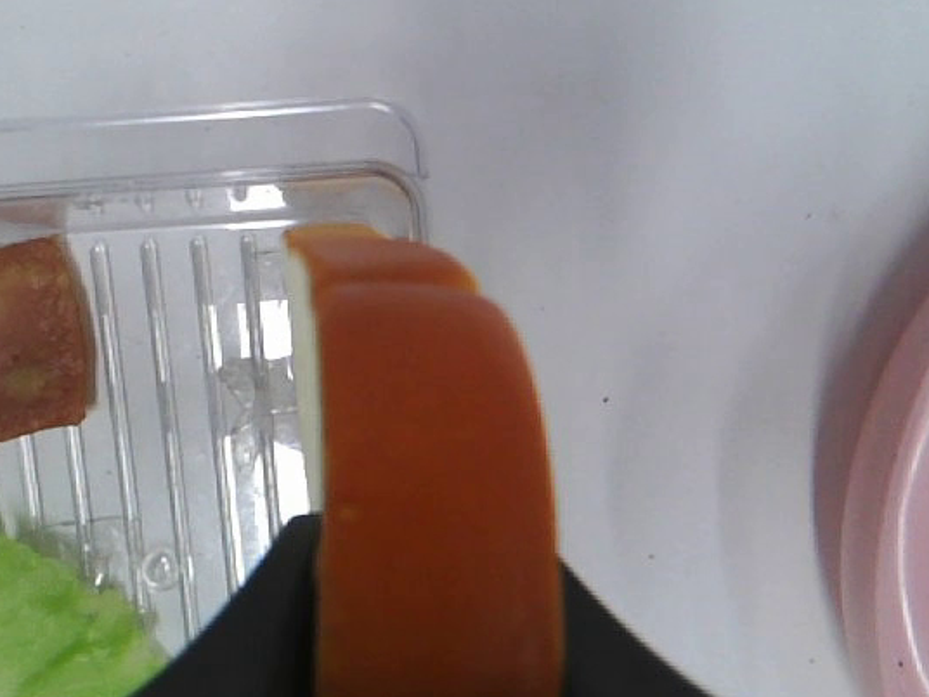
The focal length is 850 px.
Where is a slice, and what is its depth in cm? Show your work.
Pixel: (437, 680)
Opposite edges: (324, 519), (552, 508)
Size in the image = √((552 − 324)² + (519 − 508)²) = 228 px
Physical size ≈ 2.0 cm
Depth = focal length × physical size / size in the image = 850 × 2.0 / 228 = 7.5 cm
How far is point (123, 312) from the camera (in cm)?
19.5
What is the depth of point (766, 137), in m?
0.195
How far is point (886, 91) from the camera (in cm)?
19.5
